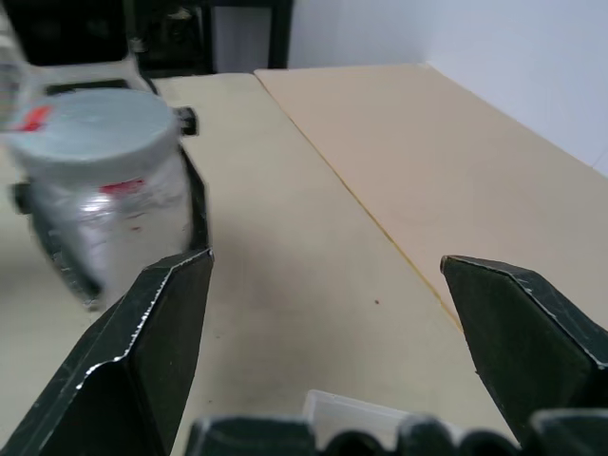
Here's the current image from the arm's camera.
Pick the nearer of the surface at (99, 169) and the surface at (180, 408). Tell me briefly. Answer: The surface at (180, 408), by the look of it.
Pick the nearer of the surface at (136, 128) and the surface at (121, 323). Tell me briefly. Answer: The surface at (121, 323), by the look of it.
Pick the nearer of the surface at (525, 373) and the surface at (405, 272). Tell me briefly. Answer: The surface at (525, 373), by the look of it.
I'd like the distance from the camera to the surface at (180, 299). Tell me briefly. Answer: 76 mm or so.
